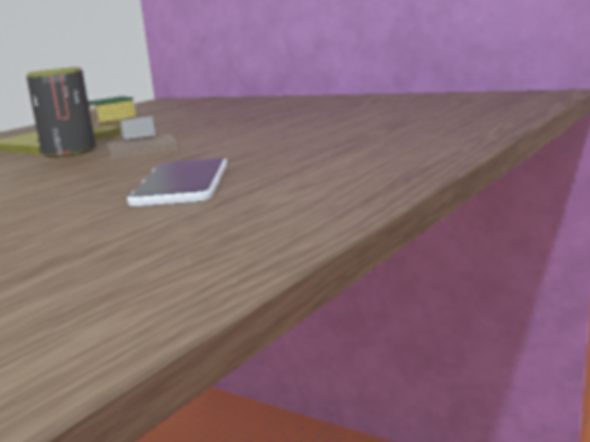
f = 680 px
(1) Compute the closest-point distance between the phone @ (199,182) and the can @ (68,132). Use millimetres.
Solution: Around 202 mm.
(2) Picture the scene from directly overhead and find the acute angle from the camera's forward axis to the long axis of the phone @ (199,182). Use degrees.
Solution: Around 1 deg.
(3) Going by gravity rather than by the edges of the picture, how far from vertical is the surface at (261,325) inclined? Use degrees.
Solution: Around 0 deg.
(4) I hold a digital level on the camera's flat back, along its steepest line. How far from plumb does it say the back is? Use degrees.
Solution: Around 16 deg.
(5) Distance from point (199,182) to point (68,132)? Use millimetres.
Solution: Around 327 mm.
